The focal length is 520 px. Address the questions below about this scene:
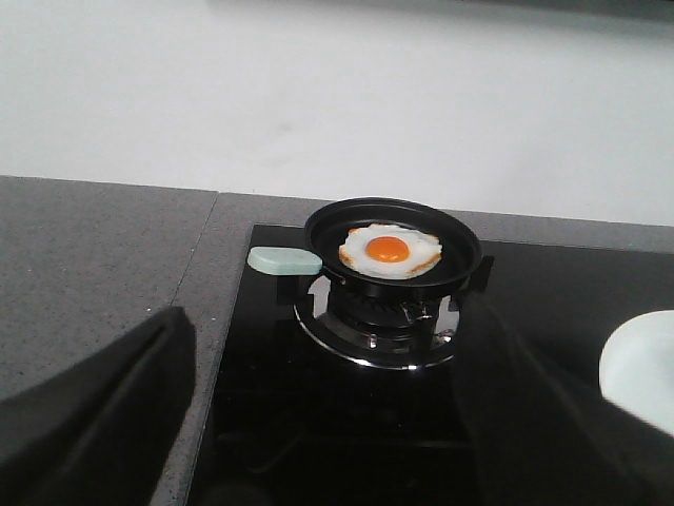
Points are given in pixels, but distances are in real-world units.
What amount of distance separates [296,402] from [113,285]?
9.51 inches

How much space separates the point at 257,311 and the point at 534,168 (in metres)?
0.466

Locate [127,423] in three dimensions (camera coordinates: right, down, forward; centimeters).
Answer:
(-3.3, 3.0, 8.1)

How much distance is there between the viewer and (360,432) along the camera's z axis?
0.385m

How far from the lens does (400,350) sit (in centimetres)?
45.7

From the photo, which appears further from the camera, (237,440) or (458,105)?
(458,105)

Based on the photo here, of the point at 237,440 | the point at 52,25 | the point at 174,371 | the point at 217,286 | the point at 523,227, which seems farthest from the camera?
the point at 523,227

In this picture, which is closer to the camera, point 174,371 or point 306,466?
point 174,371

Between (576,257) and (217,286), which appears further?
(576,257)

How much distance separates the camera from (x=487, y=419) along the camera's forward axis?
9.8 centimetres

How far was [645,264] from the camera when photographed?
0.671 meters

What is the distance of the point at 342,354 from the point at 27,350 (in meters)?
0.263

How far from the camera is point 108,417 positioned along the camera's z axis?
0.249 feet

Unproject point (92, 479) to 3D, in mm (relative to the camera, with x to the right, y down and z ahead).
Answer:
(-34, 34, 72)

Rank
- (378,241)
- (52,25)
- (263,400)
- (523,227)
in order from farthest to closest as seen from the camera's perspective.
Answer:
1. (523,227)
2. (52,25)
3. (378,241)
4. (263,400)

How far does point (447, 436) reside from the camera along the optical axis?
0.390 meters

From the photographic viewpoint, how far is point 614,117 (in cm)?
71.5

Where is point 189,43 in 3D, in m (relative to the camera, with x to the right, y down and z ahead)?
(-0.187, -0.233, 0.652)

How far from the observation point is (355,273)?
424 millimetres

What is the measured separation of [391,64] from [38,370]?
0.517 m

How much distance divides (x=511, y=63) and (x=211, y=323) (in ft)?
1.628

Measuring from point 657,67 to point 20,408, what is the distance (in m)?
0.805

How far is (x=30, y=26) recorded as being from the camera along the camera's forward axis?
63.5cm
